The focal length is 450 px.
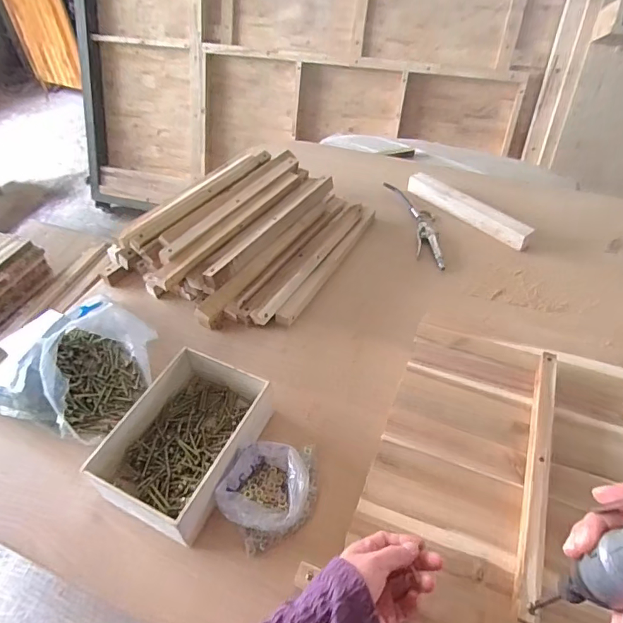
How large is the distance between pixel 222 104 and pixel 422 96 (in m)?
0.86

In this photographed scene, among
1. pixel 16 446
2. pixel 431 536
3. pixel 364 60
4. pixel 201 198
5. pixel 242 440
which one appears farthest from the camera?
pixel 364 60

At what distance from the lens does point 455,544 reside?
0.48m

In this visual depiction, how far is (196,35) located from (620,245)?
1789mm

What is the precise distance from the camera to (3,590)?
54.7cm

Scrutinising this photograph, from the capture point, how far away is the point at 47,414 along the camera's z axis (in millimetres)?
582

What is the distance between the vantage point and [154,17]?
1.96m

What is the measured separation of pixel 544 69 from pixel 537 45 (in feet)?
0.28

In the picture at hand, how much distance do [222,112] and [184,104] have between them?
188 mm

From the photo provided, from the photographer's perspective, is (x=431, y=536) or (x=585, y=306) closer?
(x=431, y=536)

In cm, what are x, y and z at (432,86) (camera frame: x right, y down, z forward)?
(46.7, -86.7, 175.6)

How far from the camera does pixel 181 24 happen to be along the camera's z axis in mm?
1984

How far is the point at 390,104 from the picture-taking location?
1757mm

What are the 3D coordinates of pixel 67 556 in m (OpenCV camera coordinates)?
(-0.270, 0.271, 0.503)

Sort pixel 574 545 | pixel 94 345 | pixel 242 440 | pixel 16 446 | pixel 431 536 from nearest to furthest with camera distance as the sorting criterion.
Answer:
pixel 574 545, pixel 431 536, pixel 242 440, pixel 16 446, pixel 94 345

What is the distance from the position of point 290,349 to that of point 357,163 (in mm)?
565

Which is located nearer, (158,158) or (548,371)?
(548,371)

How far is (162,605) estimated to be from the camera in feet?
1.60

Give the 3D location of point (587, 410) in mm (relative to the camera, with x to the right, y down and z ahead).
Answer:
(356, 128, 587)

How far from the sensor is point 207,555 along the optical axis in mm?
499

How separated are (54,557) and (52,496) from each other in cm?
7.1

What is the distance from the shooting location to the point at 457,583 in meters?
0.47

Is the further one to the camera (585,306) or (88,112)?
(88,112)
